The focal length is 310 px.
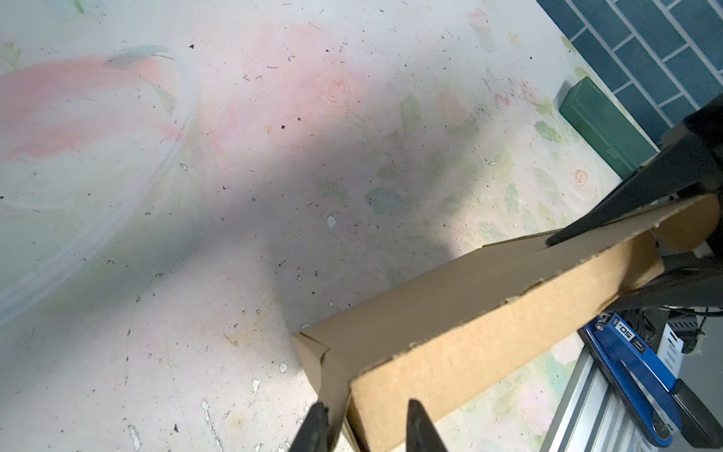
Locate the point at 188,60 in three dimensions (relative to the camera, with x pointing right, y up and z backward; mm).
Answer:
(-168, 150, -311)

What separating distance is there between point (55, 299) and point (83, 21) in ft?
0.755

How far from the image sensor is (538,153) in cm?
44.2

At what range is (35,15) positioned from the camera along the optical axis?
0.914 feet

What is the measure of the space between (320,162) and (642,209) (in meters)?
0.257

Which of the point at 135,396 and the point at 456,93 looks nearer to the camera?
the point at 135,396

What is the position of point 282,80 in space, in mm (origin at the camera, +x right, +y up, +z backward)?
(-84, 144, -339)

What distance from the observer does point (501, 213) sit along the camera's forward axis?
38.9cm

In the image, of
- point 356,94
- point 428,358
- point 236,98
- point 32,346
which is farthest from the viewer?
point 356,94

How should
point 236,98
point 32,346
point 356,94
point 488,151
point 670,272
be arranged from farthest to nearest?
1. point 488,151
2. point 356,94
3. point 236,98
4. point 32,346
5. point 670,272

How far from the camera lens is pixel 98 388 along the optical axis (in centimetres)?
22.2

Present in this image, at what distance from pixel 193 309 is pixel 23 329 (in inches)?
4.11

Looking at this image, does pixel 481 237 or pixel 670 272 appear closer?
pixel 670 272

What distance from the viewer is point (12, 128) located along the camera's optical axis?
9.79 inches

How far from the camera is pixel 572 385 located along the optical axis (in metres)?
0.354

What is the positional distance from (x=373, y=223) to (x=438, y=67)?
0.237 meters

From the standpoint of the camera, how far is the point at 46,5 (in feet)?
0.930

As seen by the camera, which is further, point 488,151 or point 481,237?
point 488,151

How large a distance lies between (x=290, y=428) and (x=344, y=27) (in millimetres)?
403

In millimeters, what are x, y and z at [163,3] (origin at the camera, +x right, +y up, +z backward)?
(-196, 206, -320)

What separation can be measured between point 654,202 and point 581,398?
0.278m

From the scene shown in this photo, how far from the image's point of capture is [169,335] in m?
0.243

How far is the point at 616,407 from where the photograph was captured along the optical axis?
366 millimetres
